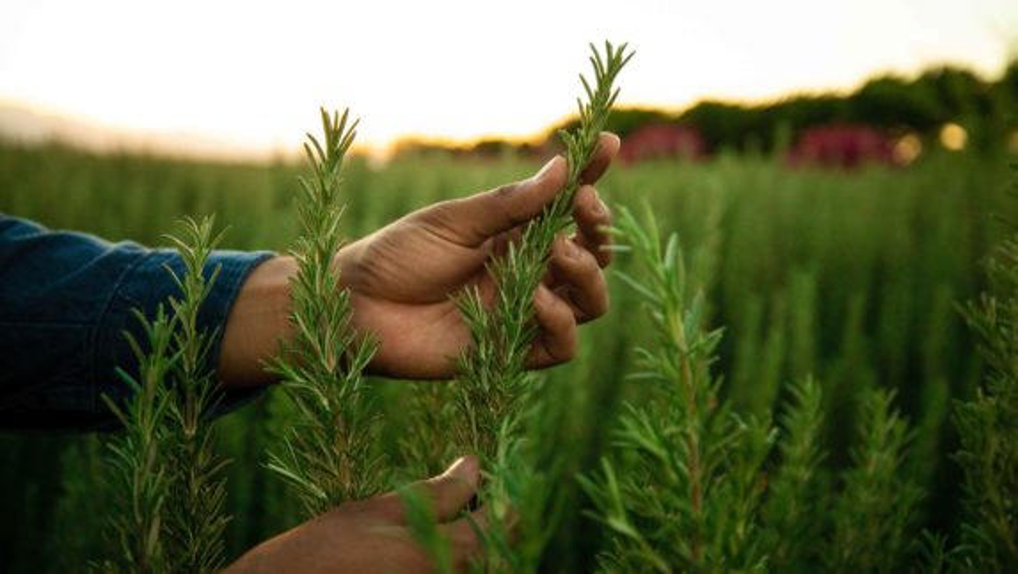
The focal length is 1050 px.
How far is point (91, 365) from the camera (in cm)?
64.8
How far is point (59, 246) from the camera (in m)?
0.68
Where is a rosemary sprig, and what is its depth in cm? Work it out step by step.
Pixel: (521, 281)
Edges: (464, 445), (613, 47)
Span in pixels = √((613 - 464)² + (445 - 47)²) = 425 px
Actual span ≈ 19.0 cm
Depth = focal length × actual span / span in pixels = 1050 × 19.0 / 425 = 46.9 cm
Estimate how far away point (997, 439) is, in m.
0.45
